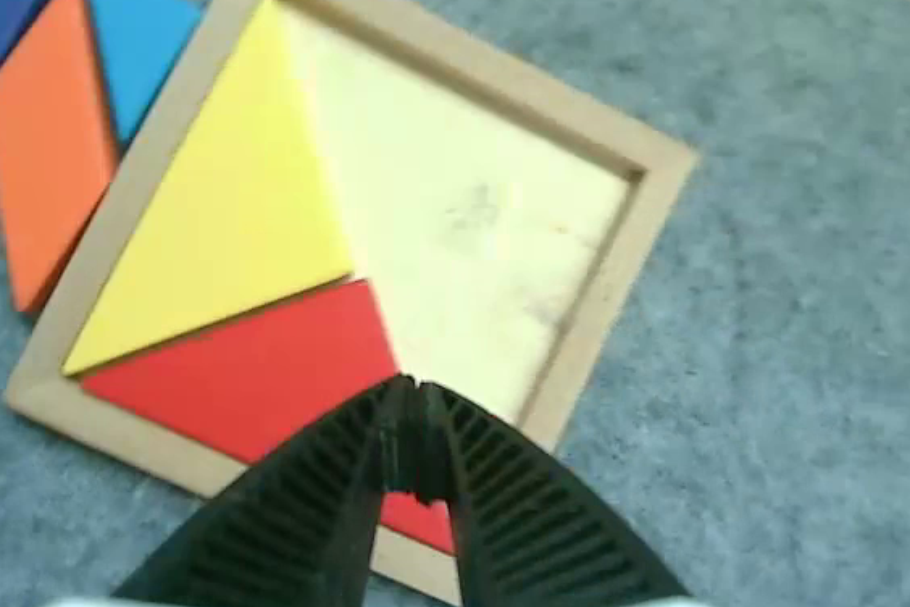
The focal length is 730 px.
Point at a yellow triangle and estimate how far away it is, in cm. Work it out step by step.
Location: (239, 231)
Edges: (162, 182), (336, 276)
Size in the image = sqrt((336 - 162)^2 + (276 - 182)^2) = 198 px
Actual size ≈ 4.5 cm
Depth = focal length * actual size / size in the image = 730 * 4.5 / 198 = 16.6 cm
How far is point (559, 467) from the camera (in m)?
0.103
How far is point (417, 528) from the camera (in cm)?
16.8
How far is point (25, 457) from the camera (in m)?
0.172
